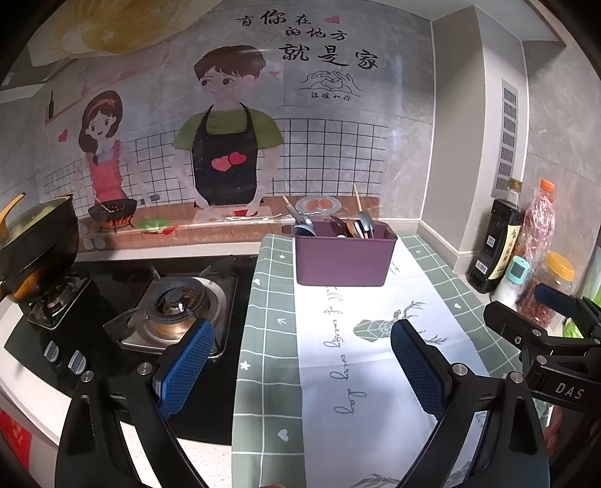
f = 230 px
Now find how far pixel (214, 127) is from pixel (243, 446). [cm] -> 59.0 cm
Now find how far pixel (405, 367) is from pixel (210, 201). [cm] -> 56.9 cm
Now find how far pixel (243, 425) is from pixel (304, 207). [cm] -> 49.9 cm
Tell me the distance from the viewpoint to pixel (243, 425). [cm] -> 19.7 cm
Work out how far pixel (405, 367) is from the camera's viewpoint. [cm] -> 8.8 cm
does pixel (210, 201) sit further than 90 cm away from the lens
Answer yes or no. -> no
